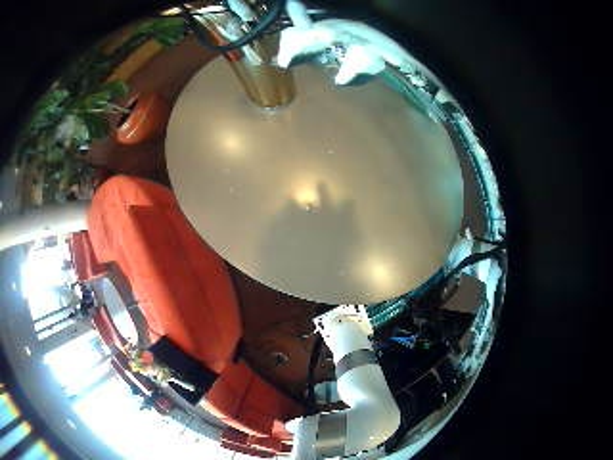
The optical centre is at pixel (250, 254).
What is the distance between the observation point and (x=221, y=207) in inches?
11.41

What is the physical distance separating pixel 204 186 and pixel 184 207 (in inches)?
2.84

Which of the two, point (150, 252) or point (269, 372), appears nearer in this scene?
point (150, 252)

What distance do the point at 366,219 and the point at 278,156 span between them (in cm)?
19.9

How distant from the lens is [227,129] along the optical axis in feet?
0.82

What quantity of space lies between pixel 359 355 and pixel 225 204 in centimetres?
40.4

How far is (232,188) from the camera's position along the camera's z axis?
0.27 meters

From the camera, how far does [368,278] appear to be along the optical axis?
0.22m

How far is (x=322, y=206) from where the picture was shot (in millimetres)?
229

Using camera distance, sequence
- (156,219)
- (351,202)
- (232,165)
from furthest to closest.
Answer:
(156,219)
(232,165)
(351,202)

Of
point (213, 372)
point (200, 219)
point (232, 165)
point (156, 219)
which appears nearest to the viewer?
point (232, 165)

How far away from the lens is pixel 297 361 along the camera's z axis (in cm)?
109.8

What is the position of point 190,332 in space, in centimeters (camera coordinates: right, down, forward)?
(-28.7, 37.5, 61.0)

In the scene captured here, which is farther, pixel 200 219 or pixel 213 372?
pixel 213 372

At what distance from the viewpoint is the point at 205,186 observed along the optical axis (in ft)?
0.96

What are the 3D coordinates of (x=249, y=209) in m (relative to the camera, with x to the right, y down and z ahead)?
(0.000, -0.088, 0.272)

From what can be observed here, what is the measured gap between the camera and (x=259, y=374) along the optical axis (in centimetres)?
125.4

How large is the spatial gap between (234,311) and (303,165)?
1.10 m

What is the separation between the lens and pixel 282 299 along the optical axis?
3.402 ft

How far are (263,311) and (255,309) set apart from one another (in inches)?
2.57

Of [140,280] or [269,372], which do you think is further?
[269,372]

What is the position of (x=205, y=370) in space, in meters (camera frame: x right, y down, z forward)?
(-0.217, 0.574, 0.568)

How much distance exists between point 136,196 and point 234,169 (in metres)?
1.02
